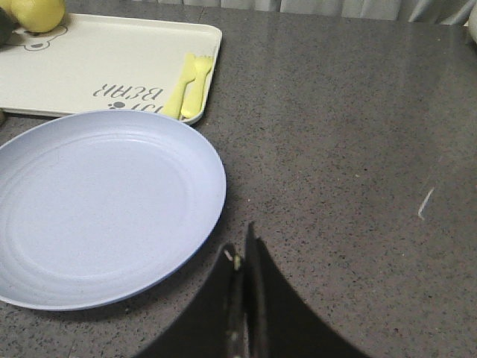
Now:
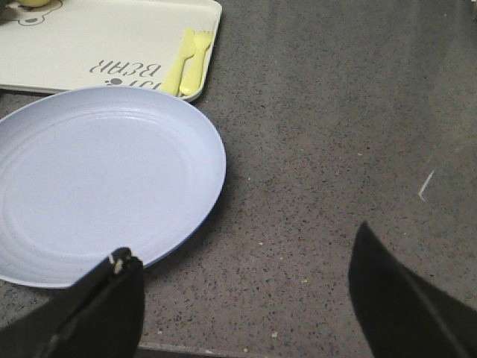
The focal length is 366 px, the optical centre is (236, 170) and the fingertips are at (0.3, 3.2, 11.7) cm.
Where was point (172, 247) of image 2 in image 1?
[172, 269]
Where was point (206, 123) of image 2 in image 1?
[206, 145]
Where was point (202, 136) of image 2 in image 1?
[202, 158]
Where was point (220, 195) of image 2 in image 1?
[221, 217]
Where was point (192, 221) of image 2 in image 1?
[192, 242]
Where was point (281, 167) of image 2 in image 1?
[280, 188]
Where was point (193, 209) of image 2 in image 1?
[193, 231]
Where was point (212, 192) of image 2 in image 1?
[212, 213]
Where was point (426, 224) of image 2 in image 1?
[424, 245]
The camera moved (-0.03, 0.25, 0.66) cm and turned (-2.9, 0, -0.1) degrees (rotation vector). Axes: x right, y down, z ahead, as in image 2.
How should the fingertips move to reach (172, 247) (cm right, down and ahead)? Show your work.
In image 1: (172, 269)
Lens distortion: small
Corrected for the turn = (172, 269) rotated by (2.9, 0, 0.1) degrees = (173, 249)
Parallax in y = 249 - 247 = 2 px, too small to triangulate
Depth by eye: about 26.3 cm
Right of the camera = (x - centre x) * depth / focal length = (172 - 236) * 26.3 / 366 = -4.6 cm
Down from the camera = (y - centre y) * depth / focal length = (247 - 170) * 26.3 / 366 = 5.5 cm
Offset = (right, down, depth) - fingertips = (-4.6, 5.5, 26.3) - (0.3, 3.2, 11.7) = (-4.9, 2.3, 14.6) cm
Between the fingers? no
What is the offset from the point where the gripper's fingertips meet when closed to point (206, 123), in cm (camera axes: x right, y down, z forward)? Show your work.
In image 1: (206, 145)
Lens distortion: small
Corrected for the turn = (206, 145) rotated by (2.9, 0, 0.1) degrees = (206, 126)
Parallax in y = 126 - 123 = 3 px, too small to triangulate
Depth by eye: about 35.8 cm
Right of the camera = (x - centre x) * depth / focal length = (206 - 236) * 35.8 / 366 = -2.9 cm
Down from the camera = (y - centre y) * depth / focal length = (123 - 170) * 35.8 / 366 = -4.6 cm
Offset = (right, down, depth) - fingertips = (-2.9, -4.6, 35.8) - (0.3, 3.2, 11.7) = (-3.2, -7.8, 24.1) cm
Between the fingers? no
